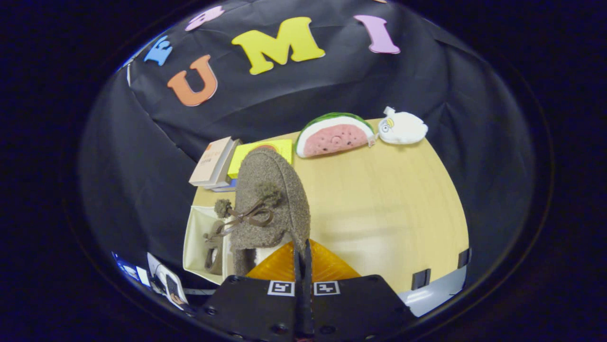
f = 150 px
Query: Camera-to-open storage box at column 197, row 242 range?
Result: Around 0.362 m
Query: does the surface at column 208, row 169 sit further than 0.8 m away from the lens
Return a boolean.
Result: False
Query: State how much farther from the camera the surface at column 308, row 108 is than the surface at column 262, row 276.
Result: Around 0.647 m
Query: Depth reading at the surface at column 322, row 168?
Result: Around 0.568 m
